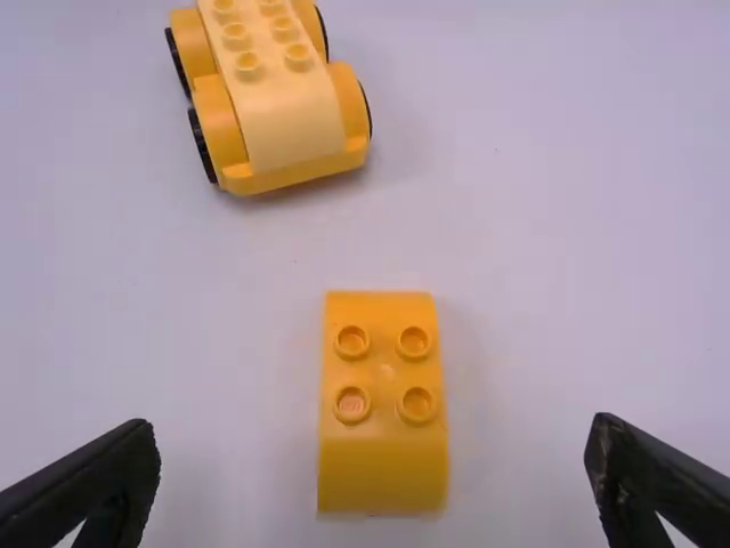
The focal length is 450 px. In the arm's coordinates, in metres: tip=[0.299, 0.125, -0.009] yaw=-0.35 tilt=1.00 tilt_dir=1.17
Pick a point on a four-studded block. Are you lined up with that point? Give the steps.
Four-studded block: at (384, 402)
Where the gripper would land if it went straight down: (366, 452)
Error right in the image ≈ 0.004 m
Error up in the image ≈ 0.011 m
Image right, in the arm's axes = (cos(yaw), sin(yaw)) = (cos(-0.35), sin(-0.35)) = (0.939, -0.343)
Image up, in the arm's axes = (-sin(yaw), cos(yaw)) = (0.343, 0.939)
Move = error right × image right + error up × image up = 0.004 × (0.939, -0.343) + 0.011 × (0.343, 0.939) = (0.008, 0.009) m
Target = tip + move = (0.299, 0.125) + (0.008, 0.009) = (0.307, 0.134) m
Distance to move = √(0.008² + 0.009²) = 0.012 m
Lined up (within 0.02 m)? 0.012 < 0.02, so yes
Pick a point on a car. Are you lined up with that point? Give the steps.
Car: at (275, 93)
Where the gripper would land if it went straight down: (366, 452)
Error right in the image ≈ -0.030 m
Error up in the image ≈ 0.102 m
Image right, in the arm's axes = (cos(yaw), sin(yaw)) = (cos(-0.35), sin(-0.35)) = (0.939, -0.343)
Image up, in the arm's axes = (-sin(yaw), cos(yaw)) = (0.343, 0.939)
Move = error right × image right + error up × image up = -0.030 × (0.939, -0.343) + 0.102 × (0.343, 0.939) = (0.007, 0.106) m
Target = tip + move = (0.299, 0.125) + (0.007, 0.106) = (0.306, 0.231) m
Distance to move = √(0.007² + 0.106²) = 0.106 m
Lined up (within 0.02 m)? 0.106 ≥ 0.02, so no
